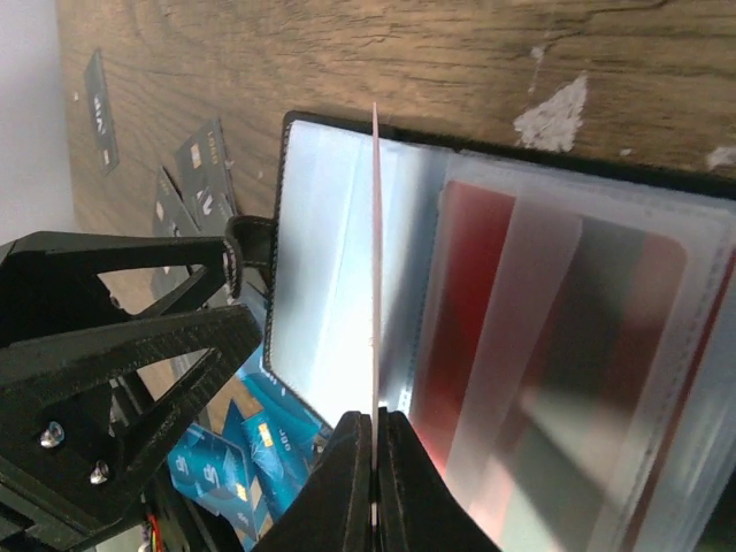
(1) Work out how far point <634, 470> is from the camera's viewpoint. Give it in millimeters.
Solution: 73
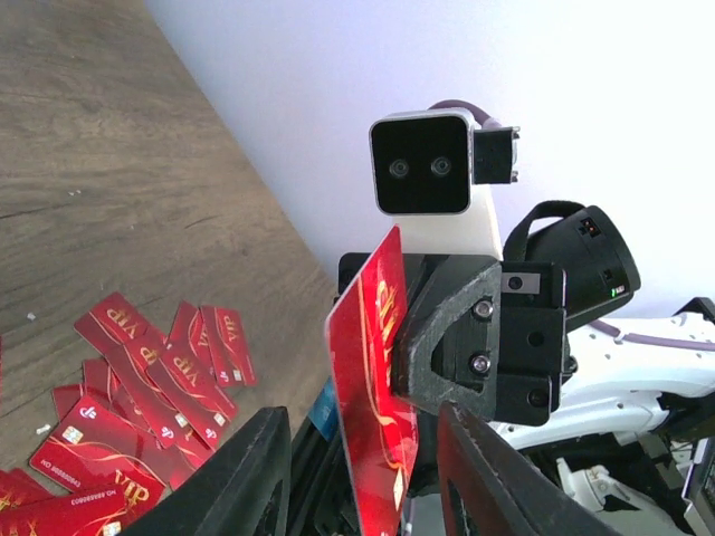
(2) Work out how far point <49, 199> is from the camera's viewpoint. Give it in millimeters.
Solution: 356
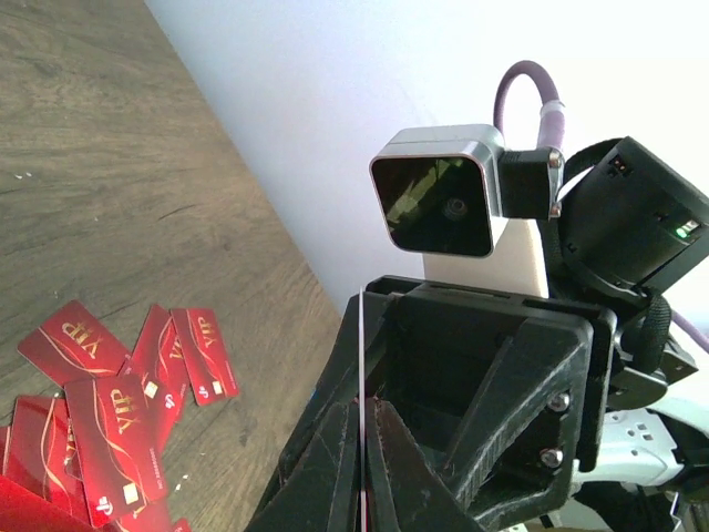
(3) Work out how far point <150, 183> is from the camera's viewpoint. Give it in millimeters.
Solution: 423
